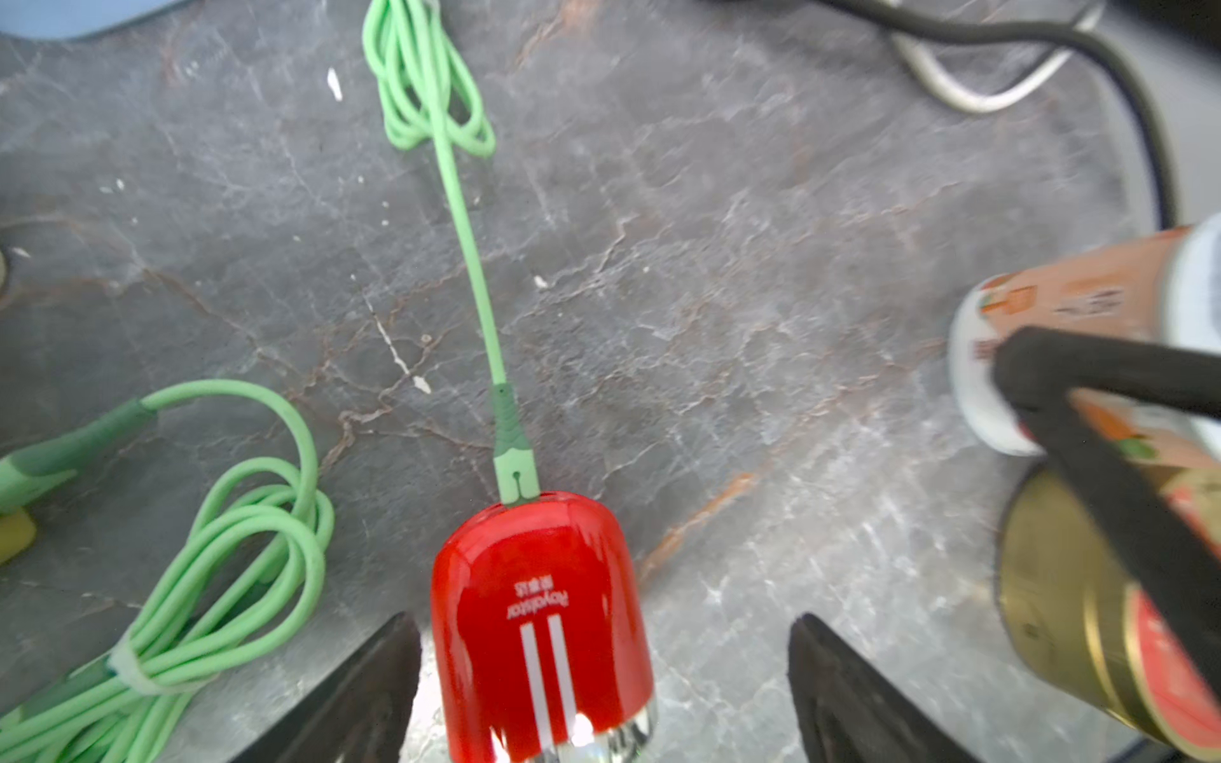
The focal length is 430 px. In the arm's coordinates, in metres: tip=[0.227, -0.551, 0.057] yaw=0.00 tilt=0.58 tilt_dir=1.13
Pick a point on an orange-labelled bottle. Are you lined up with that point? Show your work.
Orange-labelled bottle: at (1069, 310)
Where the gripper would land: (590, 600)
Offset right in the picture ≈ 0.163 m
Offset up in the picture ≈ 0.077 m
Picture right, in the arm's axes = (cos(yaw), sin(yaw)) = (cos(0.00), sin(0.00)) = (1.000, 0.000)
Picture up, in the arm's axes = (-sin(yaw), cos(yaw)) = (0.000, 1.000)
Move = offset right × picture right + offset up × picture up = 0.163 × (1.000, 0.000) + 0.077 × (0.000, 1.000) = (0.163, 0.077) m
Goal = tip + move = (0.227, -0.551) + (0.163, 0.077) = (0.390, -0.474) m
Distance to move = √(0.163² + 0.077²) = 0.180 m
Lined up (within 0.02 m)? 0.180 ≥ 0.02, so no
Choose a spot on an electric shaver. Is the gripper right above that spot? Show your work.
Electric shaver: at (538, 627)
Where the gripper would land: (590, 600)
Offset right in the picture ≈ -0.014 m
Offset up in the picture ≈ -0.004 m
Picture right, in the arm's axes = (cos(yaw), sin(yaw)) = (cos(0.00), sin(0.00)) = (1.000, 0.000)
Picture up, in the arm's axes = (-sin(yaw), cos(yaw)) = (0.000, 1.000)
Move = offset right × picture right + offset up × picture up = -0.014 × (1.000, 0.000) + (-0.004) × (0.000, 1.000) = (-0.014, -0.004) m
Goal = tip + move = (0.227, -0.551) + (-0.014, -0.004) = (0.213, -0.555) m
Distance to move = √((-0.014)² + (-0.004)²) = 0.015 m
Lined up (within 0.02 m)? 0.015 < 0.02, so yes
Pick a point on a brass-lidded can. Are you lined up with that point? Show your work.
Brass-lidded can: at (1069, 594)
Where the gripper would land: (590, 600)
Offset right in the picture ≈ 0.183 m
Offset up in the picture ≈ -0.018 m
Picture right, in the arm's axes = (cos(yaw), sin(yaw)) = (cos(0.00), sin(0.00)) = (1.000, 0.000)
Picture up, in the arm's axes = (-sin(yaw), cos(yaw)) = (0.000, 1.000)
Move = offset right × picture right + offset up × picture up = 0.183 × (1.000, 0.000) + (-0.018) × (0.000, 1.000) = (0.183, -0.018) m
Goal = tip + move = (0.227, -0.551) + (0.183, -0.018) = (0.410, -0.569) m
Distance to move = √(0.183² + (-0.018)²) = 0.184 m
Lined up (within 0.02 m)? 0.184 ≥ 0.02, so no
